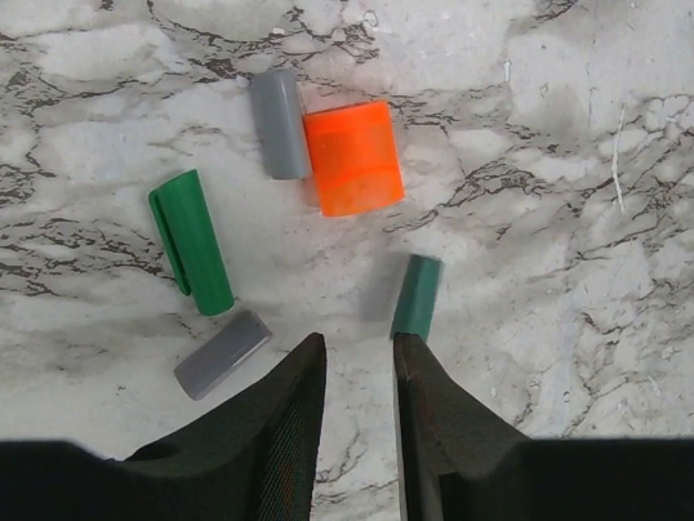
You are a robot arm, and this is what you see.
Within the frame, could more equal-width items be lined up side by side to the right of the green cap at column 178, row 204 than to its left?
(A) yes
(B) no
(A)

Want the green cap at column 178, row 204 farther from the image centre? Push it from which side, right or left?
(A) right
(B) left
(A)

